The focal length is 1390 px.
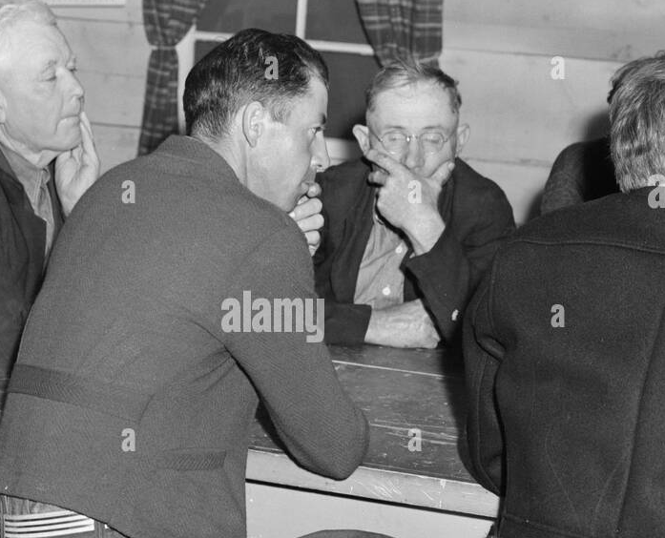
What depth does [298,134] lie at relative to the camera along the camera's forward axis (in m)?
2.04

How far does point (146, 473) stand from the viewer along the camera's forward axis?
174cm

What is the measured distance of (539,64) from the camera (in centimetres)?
423

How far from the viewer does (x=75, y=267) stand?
1794mm

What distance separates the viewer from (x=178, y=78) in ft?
14.8

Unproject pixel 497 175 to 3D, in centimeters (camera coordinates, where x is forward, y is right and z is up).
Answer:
(435, 51, 29)

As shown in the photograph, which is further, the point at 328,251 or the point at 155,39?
the point at 155,39

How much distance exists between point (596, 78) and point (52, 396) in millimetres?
2805

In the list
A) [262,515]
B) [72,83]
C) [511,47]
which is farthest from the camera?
[511,47]

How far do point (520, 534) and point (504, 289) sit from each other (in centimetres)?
31

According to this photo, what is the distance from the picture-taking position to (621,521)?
1618 mm

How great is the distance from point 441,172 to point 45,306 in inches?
53.5

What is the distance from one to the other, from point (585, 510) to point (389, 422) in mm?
579

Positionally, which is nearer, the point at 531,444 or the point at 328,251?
the point at 531,444

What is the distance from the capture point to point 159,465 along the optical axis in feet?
5.77

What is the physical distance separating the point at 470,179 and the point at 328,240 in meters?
0.34

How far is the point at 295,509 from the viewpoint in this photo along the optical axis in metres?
2.10

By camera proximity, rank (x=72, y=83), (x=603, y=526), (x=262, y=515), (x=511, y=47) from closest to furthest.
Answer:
(x=603, y=526)
(x=262, y=515)
(x=72, y=83)
(x=511, y=47)

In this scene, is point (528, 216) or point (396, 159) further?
point (528, 216)

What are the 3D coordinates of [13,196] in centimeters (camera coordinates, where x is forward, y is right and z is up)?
(252, -58, 13)

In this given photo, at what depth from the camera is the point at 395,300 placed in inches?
117

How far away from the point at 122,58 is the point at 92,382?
2930mm

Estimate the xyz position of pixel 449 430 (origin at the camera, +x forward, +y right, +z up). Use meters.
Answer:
(2.16, 0.18, -0.25)
